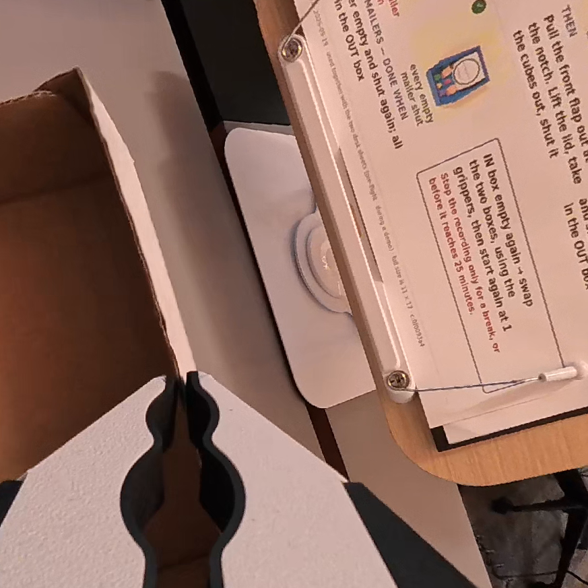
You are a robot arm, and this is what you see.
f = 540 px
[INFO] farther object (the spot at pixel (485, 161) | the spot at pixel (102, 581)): The spot at pixel (485, 161)
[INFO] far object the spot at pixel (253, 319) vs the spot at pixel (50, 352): The spot at pixel (253, 319)
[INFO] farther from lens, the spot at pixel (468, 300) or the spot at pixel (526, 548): The spot at pixel (526, 548)
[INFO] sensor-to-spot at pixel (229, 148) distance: 45 cm
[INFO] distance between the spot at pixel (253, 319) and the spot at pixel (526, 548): 230 cm
